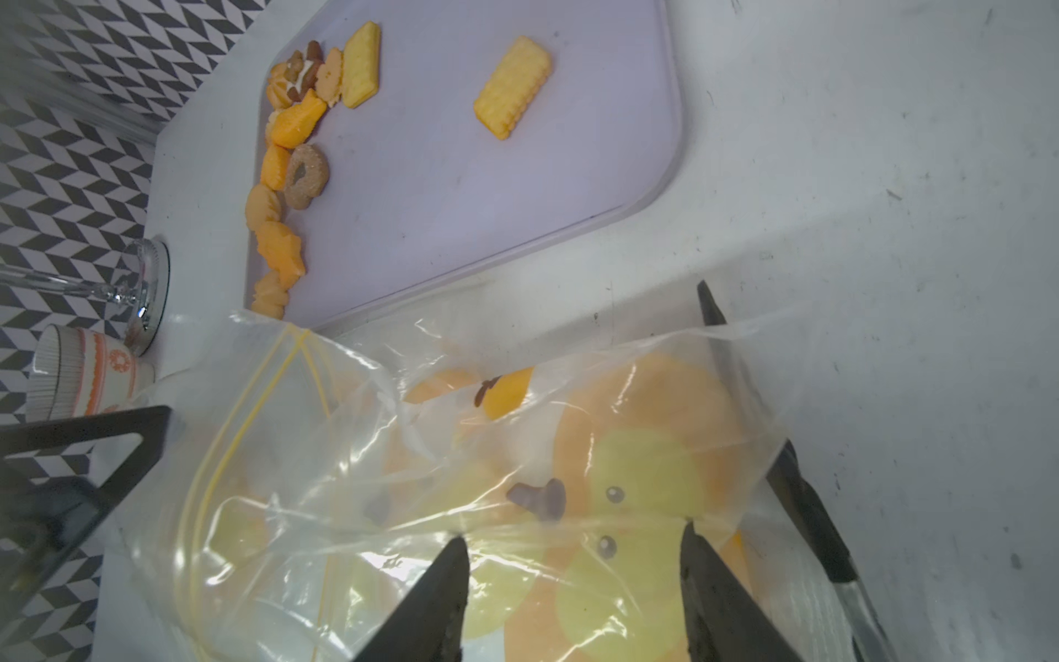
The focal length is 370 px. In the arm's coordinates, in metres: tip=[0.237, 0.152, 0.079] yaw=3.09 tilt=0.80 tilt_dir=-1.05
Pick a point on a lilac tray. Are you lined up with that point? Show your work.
Lilac tray: pixel (439, 201)
Spot straight below the gripper: (604, 515)
Offset right in the image: about -0.115 m
Offset up in the image: about 0.155 m
Image right, in the arm's axes = (cos(yaw), sin(yaw)) = (cos(3.09), sin(3.09)) = (-0.999, 0.052)
Image up, in the arm's axes = (-sin(yaw), cos(yaw)) = (-0.052, -0.999)
Move = offset right * image right + offset up * image up = -0.115 * (-0.999, 0.052) + 0.155 * (-0.052, -0.999) = (0.107, -0.161) m
New position = tip + move = (0.237, 0.152) + (0.107, -0.161) = (0.344, -0.009) m
Length of the move = sqrt(0.107^2 + (-0.161)^2) = 0.193 m
Lined up (within 0.02 m)? 0.193 >= 0.02, so no
